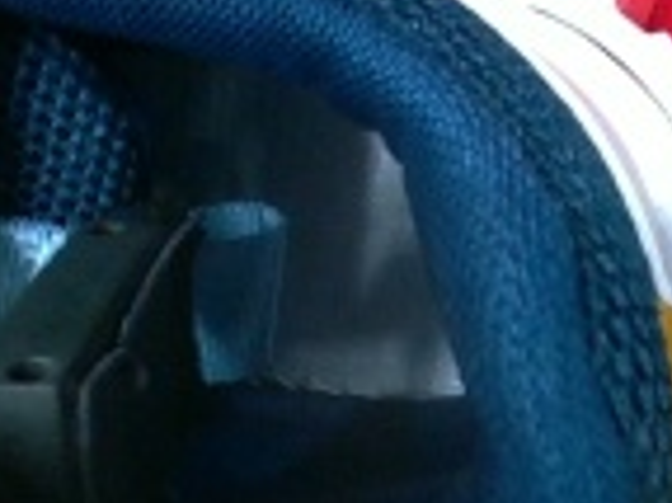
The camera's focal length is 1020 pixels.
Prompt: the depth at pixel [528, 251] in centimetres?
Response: Somewhere near 7.4 centimetres.

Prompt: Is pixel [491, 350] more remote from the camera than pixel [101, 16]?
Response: no

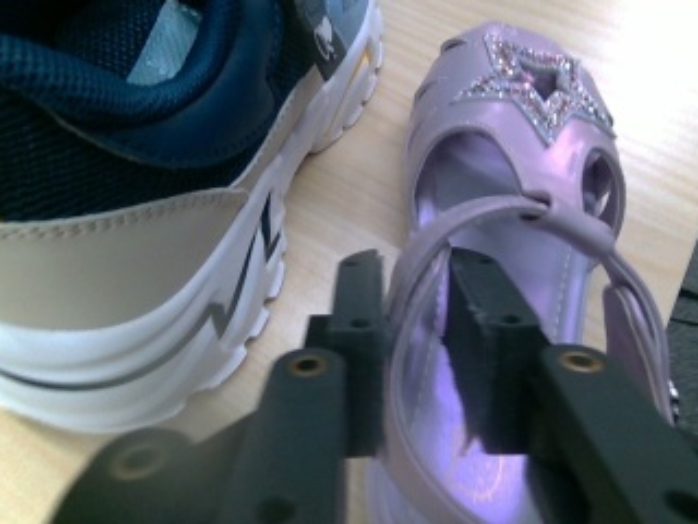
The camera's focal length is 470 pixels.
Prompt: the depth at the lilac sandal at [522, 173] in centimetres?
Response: Somewhere near 10.1 centimetres.

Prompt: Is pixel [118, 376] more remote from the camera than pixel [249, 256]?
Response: no

